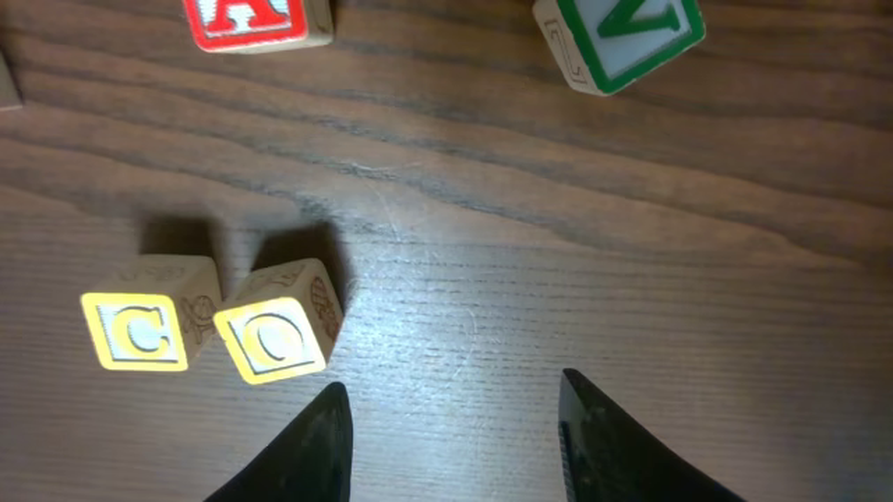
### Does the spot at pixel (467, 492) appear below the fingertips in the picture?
Yes.

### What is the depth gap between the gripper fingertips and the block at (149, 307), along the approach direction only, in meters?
Only counting the approach direction, the block at (149, 307) is forward of the fingertip plane by 0.050 m.

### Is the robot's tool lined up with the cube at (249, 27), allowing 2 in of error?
no

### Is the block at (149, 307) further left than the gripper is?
yes

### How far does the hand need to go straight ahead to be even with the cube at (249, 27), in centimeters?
The axial distance from the jaws to the cube at (249, 27) is 5.3 cm.

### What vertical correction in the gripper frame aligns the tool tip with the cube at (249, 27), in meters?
For the arm to point straight at the cube at (249, 27), its up/down shift in the gripper's frame is 0.075 m up.

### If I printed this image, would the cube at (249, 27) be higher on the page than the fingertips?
Yes.

